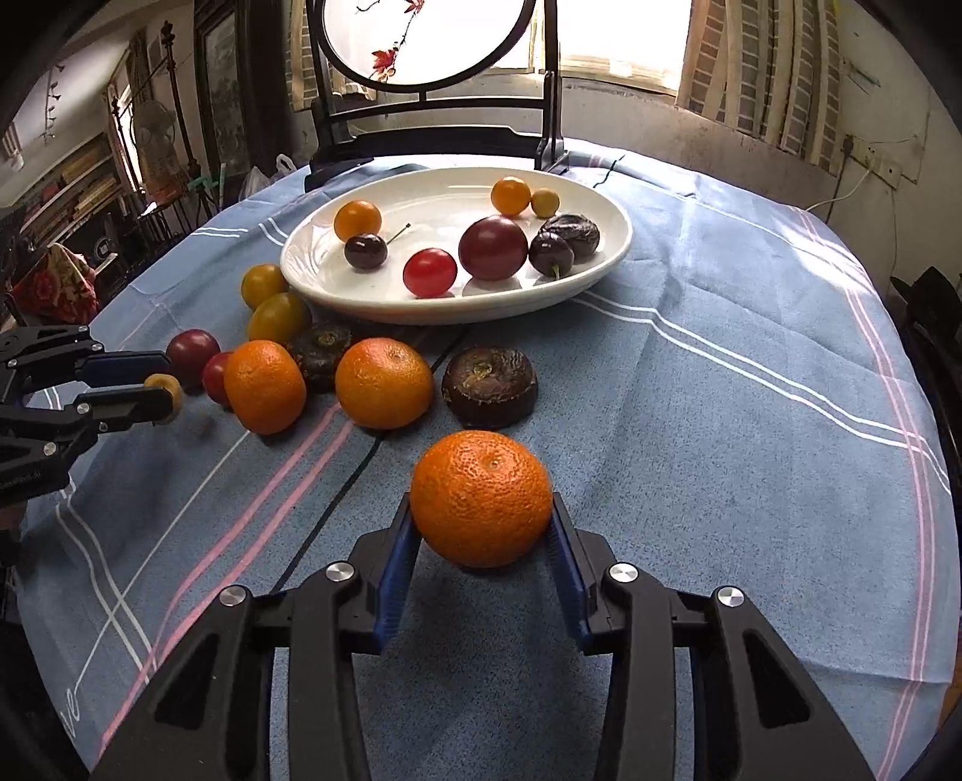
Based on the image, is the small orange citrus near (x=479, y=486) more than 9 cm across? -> No
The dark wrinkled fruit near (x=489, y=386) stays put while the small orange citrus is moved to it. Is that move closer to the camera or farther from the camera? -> Farther
